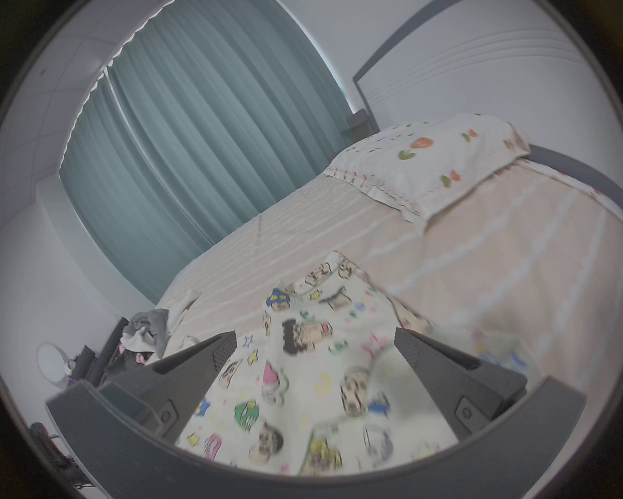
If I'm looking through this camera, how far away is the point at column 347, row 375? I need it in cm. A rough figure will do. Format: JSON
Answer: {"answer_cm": 14}
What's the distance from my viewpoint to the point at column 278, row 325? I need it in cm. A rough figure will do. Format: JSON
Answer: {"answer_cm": 20}
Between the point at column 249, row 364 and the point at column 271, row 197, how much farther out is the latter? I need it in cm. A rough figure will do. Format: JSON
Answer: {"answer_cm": 114}
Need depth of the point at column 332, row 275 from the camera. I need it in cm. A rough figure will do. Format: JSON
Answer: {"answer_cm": 27}
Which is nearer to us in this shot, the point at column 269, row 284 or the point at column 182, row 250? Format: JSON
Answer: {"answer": "point at column 269, row 284"}
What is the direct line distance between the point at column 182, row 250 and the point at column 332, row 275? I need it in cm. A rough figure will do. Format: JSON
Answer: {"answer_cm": 181}
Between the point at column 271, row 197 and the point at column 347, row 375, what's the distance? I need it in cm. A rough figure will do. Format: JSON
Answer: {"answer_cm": 138}
